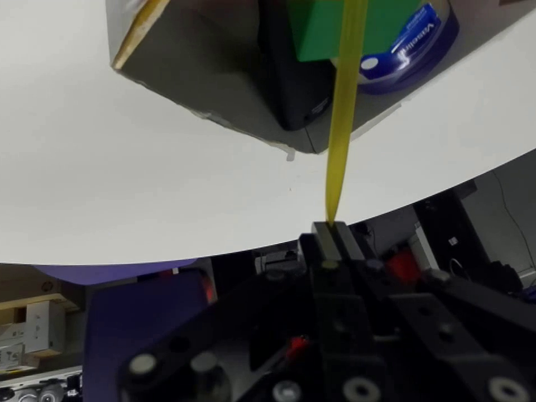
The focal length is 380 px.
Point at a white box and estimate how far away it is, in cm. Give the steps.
Pixel: (45, 311)
Edges: (43, 357), (46, 301)
Span in the image = √((46 − 43)² + (357 − 301)²) = 56 px
Real span ≈ 24.6 cm
Distance from the camera = focal length × real span ÷ span in the image = 380 × 24.6 ÷ 56 = 166.9 cm
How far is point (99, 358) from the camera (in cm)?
121.4
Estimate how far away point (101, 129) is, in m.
0.366
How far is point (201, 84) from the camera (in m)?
0.241
